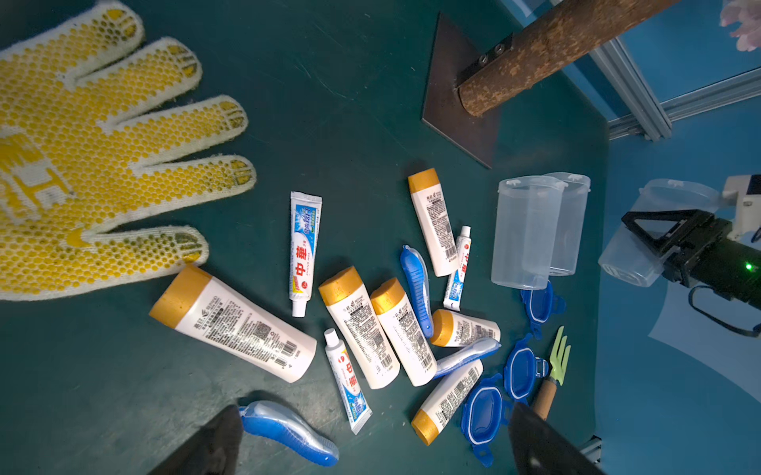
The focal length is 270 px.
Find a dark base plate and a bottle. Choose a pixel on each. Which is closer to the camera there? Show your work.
Dark base plate: pixel (471, 132), depth ≈ 36.7 cm
Bottle: pixel (392, 307), depth ≈ 27.4 cm
Depths: 27.4 < 36.7
Closer to the camera: bottle
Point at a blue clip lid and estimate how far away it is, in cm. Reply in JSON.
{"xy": [543, 304], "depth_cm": 48.0}
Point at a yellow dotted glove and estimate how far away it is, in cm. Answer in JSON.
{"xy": [88, 173], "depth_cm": 17.1}
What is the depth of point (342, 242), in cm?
27.2
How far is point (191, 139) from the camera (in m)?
0.199
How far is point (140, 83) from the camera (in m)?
0.182
